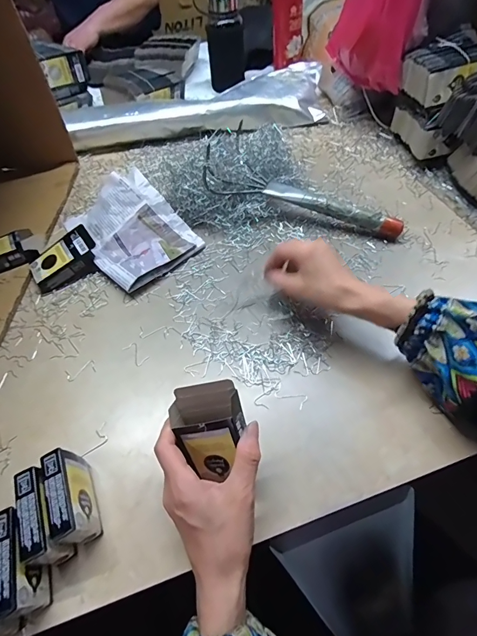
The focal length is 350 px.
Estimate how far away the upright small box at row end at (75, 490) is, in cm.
32.3
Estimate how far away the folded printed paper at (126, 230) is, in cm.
53.7
